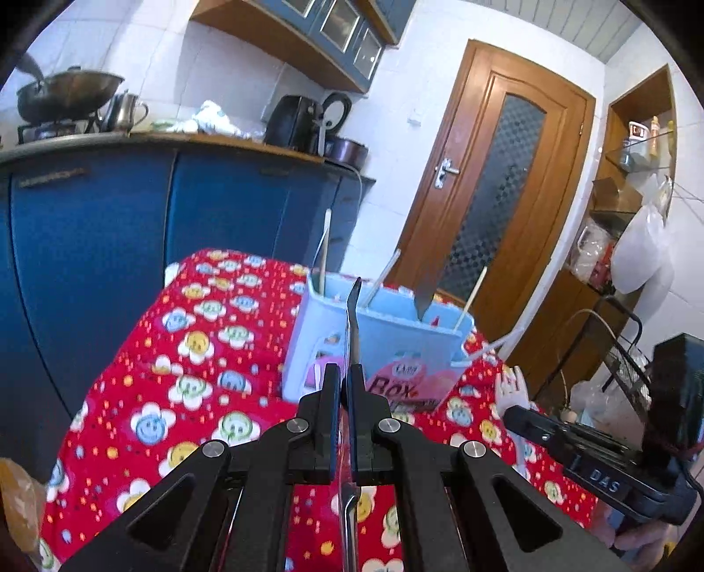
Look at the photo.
Prompt: Report the depth value at pixel [420, 151].
Response: About 1338 mm

Prompt: How far is pixel [455, 188] from me, looking through this camera?
Response: About 1309 mm

Prompt: Please tell me the depth of pixel [464, 320] as seen from the camera.
Response: About 297 mm

Prompt: distance from camera to pixel [359, 106]?
Response: About 1359 mm

